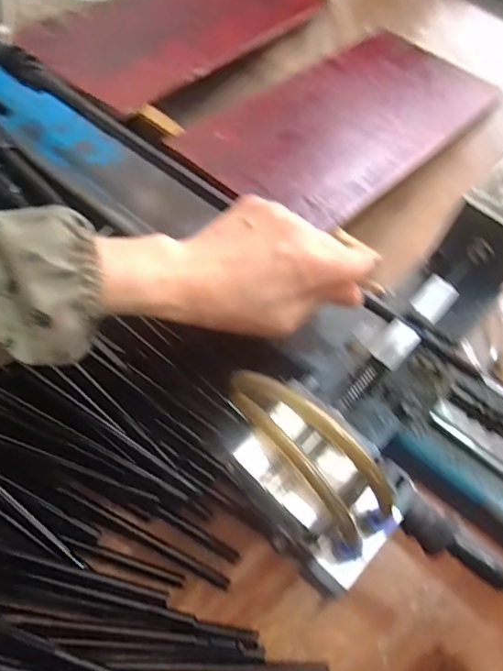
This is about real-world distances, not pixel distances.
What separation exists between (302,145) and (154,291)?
10.87 inches

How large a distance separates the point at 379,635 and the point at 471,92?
55.1 cm

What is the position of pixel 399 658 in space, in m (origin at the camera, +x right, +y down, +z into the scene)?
(0.103, 0.224, 0.351)

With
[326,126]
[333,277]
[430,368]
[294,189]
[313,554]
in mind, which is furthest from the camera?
[326,126]

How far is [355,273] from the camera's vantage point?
12.14 inches

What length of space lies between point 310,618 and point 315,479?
6.73 inches

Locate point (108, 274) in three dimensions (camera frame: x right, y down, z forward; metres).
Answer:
(-0.076, -0.032, 0.274)

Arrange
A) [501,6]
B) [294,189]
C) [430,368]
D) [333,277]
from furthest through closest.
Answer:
[501,6] > [294,189] > [430,368] > [333,277]

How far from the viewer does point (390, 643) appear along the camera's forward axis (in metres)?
0.35

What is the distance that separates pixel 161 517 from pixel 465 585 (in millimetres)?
229

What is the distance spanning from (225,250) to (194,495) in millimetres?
201

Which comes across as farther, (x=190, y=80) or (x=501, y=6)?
(x=501, y=6)

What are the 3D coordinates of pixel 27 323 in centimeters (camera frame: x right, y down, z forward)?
(-11.2, -0.6, 25.5)

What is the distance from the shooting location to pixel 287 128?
19.59 inches

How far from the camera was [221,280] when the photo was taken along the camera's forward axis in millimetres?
291

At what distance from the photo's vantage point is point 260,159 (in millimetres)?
462

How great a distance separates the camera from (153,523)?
38.7cm

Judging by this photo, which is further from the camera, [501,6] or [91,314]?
[501,6]

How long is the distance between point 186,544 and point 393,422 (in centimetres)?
18.0

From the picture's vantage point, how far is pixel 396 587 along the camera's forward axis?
36.8 cm

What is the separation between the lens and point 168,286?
0.28 metres

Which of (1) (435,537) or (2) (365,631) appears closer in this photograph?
(1) (435,537)

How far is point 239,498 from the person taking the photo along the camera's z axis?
1.298 ft
